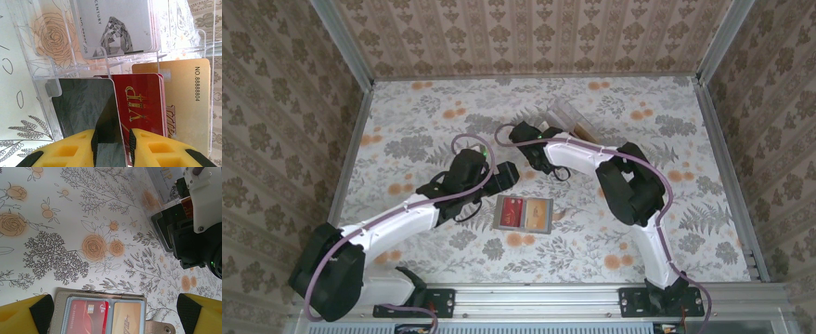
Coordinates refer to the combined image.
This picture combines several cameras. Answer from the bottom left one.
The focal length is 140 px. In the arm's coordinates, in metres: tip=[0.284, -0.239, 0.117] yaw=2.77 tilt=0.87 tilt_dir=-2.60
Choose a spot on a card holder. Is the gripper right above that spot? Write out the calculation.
Card holder: pixel (154, 325)
Where the gripper would land: (69, 290)
Gap right in the picture ≈ 0.155 m
Gap up in the picture ≈ -0.070 m
Picture right, in the arm's axes = (cos(yaw), sin(yaw)) = (cos(2.77), sin(2.77)) = (-0.932, 0.363)
Picture up, in the arm's axes = (-sin(yaw), cos(yaw)) = (-0.363, -0.932)
Move = gap right * picture right + gap up * picture up = 0.155 * (-0.932, 0.363) + (-0.070) * (-0.363, -0.932) = (-0.119, 0.122) m
New position = tip + move = (0.284, -0.239) + (-0.119, 0.122) = (0.165, -0.117) m
Distance to move = sqrt((-0.119)^2 + 0.122^2) = 0.170 m
Lined up (within 0.02 m)? 0.170 >= 0.02, so no
